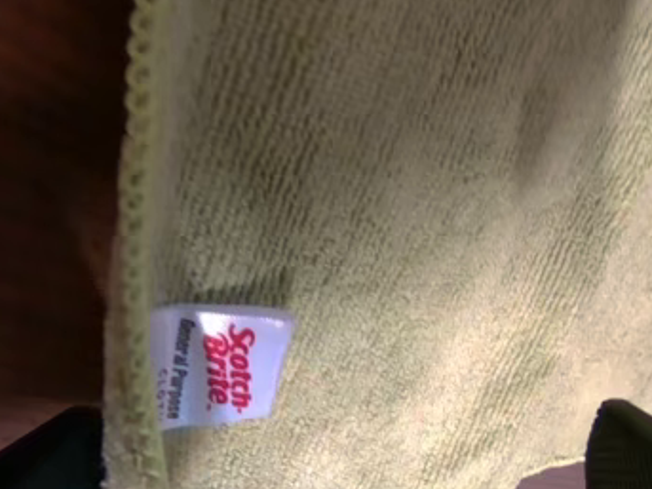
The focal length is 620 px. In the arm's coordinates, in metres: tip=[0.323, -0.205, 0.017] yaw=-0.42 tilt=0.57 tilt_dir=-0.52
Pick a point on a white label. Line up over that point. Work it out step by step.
White label: at (221, 345)
Where the gripper would land: (279, 365)
Error right in the image ≈ -0.009 m
Error up in the image ≈ 0.008 m
Image right, in the arm's axes = (cos(yaw), sin(yaw)) = (cos(-0.42), sin(-0.42)) = (0.913, -0.408)
Image up, in the arm's axes = (-sin(yaw), cos(yaw)) = (0.408, 0.913)
Move = error right × image right + error up × image up = -0.009 × (0.913, -0.408) + 0.008 × (0.408, 0.913) = (-0.005, 0.011) m
Target = tip + move = (0.323, -0.205) + (-0.005, 0.011) = (0.318, -0.194) m
Distance to move = √((-0.005)² + 0.011²) = 0.012 m
Lined up to begin with (within 0.02 m)? 0.012 < 0.02, so yes
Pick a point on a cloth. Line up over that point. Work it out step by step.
Cloth: at (525, 101)
Where the gripper would land: (279, 365)
Error right in the image ≈ 0.062 m
Error up in the image ≈ 0.035 m
Image right, in the arm's axes = (cos(yaw), sin(yaw)) = (cos(-0.42), sin(-0.42)) = (0.913, -0.408)
Image up, in the arm's axes = (-sin(yaw), cos(yaw)) = (0.408, 0.913)
Move = error right × image right + error up × image up = 0.062 × (0.913, -0.408) + 0.035 × (0.408, 0.913) = (0.071, 0.007) m
Target = tip + move = (0.323, -0.205) + (0.071, 0.007) = (0.394, -0.198) m
Distance to move = √(0.071² + 0.007²) = 0.071 m
Lined up to begin with (within 0.02 m)? 0.071 ≥ 0.02, so no
